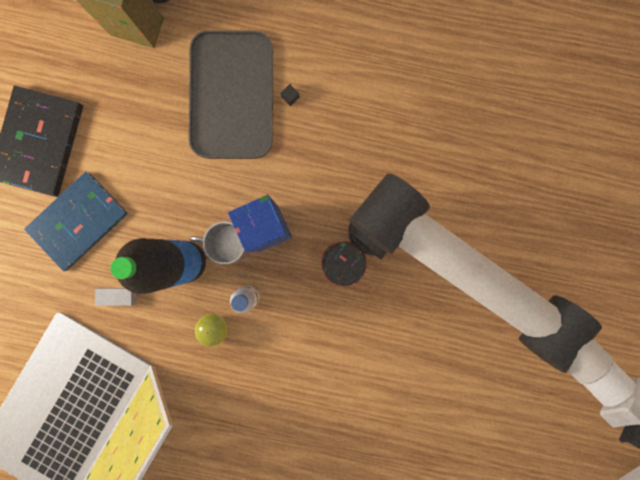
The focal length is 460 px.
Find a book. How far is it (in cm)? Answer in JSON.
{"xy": [75, 221], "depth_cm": 93.9}
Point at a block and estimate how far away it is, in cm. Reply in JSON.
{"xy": [114, 297], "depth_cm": 92.6}
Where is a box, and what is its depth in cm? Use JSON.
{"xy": [259, 224], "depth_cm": 74.7}
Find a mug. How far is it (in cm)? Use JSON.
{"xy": [222, 243], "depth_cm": 95.0}
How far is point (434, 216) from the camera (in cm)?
95.8
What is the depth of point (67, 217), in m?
0.939
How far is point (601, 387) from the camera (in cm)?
64.7
